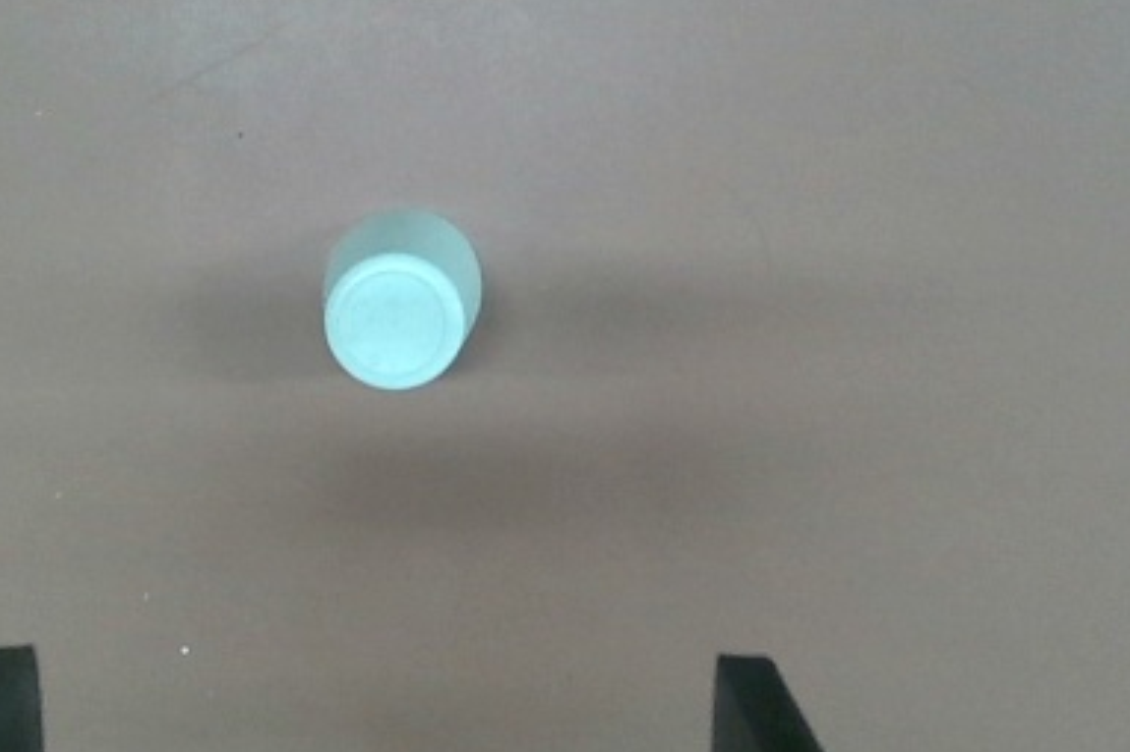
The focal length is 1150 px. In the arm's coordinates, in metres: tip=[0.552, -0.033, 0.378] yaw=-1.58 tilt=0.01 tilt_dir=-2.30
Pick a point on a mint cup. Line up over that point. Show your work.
Mint cup: at (399, 308)
Where the gripper would land: (427, 328)
Error right in the image ≈ -0.011 m
Error up in the image ≈ 0.009 m
Image right, in the arm's axes = (cos(yaw), sin(yaw)) = (cos(-1.58), sin(-1.58)) = (-0.009, -1.000)
Image up, in the arm's axes = (-sin(yaw), cos(yaw)) = (1.000, -0.009)
Move = error right × image right + error up × image up = -0.011 × (-0.009, -1.000) + 0.009 × (1.000, -0.009) = (0.009, 0.011) m
New position = tip + move = (0.552, -0.033) + (0.009, 0.011) = (0.561, -0.022) m
Length of the move = √(0.009² + 0.011²) = 0.014 m
Lined up before moving (within 0.02 m)? 0.014 < 0.02, so yes
